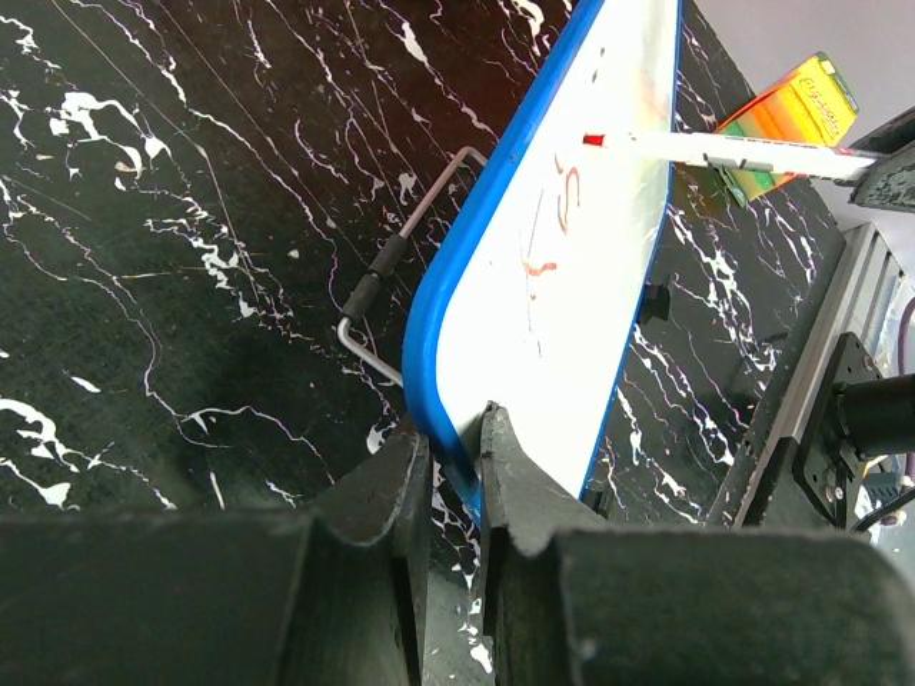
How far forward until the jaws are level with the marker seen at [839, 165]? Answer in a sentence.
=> The remaining forward travel before the fingers are even with the marker is 80 mm.
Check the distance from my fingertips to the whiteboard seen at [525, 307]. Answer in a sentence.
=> Measured at the fingertips, my distance to the whiteboard is 37 mm.
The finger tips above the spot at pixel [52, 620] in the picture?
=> Yes.
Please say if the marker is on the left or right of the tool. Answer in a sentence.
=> For alignment with the marker, the direction of travel is right.
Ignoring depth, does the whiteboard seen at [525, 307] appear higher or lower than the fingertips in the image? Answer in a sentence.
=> In the image, the whiteboard seen at [525, 307] appears higher than the fingertips.
